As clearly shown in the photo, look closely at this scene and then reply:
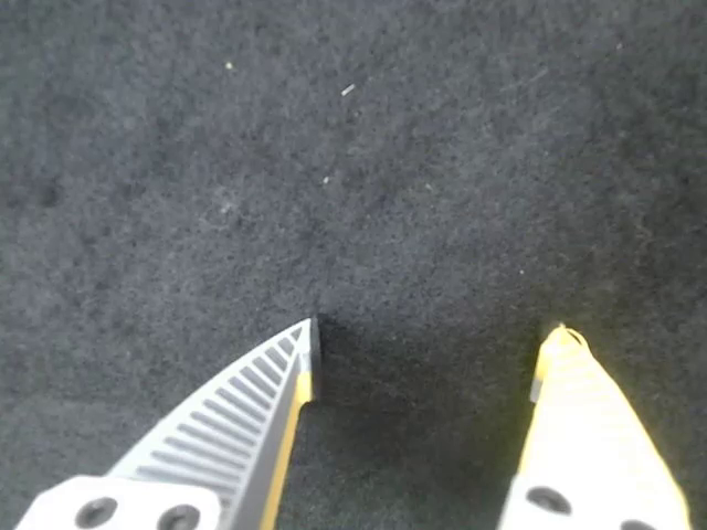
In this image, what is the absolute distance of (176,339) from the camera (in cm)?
13.1

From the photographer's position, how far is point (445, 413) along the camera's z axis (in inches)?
5.22

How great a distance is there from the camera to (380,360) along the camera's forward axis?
0.130 m

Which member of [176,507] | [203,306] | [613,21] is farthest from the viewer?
[203,306]

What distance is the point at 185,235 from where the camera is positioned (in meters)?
0.125

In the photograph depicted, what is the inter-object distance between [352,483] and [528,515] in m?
0.076

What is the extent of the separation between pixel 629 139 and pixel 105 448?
0.156 m

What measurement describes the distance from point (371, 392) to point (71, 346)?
0.264 feet

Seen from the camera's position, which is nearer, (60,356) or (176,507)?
(176,507)

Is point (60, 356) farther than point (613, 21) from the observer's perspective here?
Yes

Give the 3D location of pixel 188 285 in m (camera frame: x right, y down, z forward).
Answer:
(-0.042, 0.005, 0.128)

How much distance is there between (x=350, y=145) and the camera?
4.64 inches

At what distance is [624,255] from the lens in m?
0.121

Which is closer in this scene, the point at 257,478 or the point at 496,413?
the point at 257,478

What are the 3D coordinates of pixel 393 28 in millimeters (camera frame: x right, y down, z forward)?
(9, -53, 112)

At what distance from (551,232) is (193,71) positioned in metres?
0.093

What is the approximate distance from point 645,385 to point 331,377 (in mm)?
80

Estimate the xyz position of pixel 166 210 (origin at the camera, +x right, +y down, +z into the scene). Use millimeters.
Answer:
(-46, -14, 124)

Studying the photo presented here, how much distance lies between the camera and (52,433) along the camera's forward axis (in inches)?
5.45

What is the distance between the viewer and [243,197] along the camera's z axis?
0.400 feet

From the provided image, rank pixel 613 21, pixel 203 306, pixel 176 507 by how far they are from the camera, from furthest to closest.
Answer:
1. pixel 203 306
2. pixel 613 21
3. pixel 176 507

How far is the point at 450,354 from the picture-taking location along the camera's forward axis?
0.423 feet
